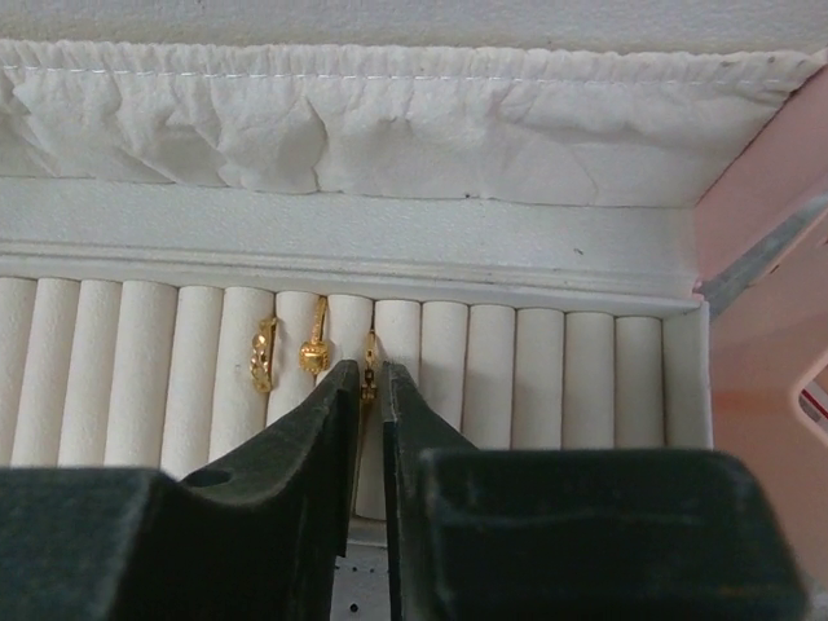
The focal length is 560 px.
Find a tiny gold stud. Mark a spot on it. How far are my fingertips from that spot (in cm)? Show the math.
Where the fingertips would meet: at (370, 378), depth ≈ 14.9 cm
Tiny gold stud: at (265, 333), depth ≈ 15.1 cm
Ahead = object depth − fingertip depth = 15.1 − 14.9 = 0.2 cm
Right of the fingertips ≈ -2.8 cm
Down from the fingertips ≈ -1.2 cm
Straight-line distance = √(ahead² + right² + down²) = √(0.2² + (-2.8)² + (-1.2)²) = 3.1 cm
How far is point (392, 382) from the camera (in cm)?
12.8
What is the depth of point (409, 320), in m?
0.15
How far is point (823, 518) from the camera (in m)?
0.15
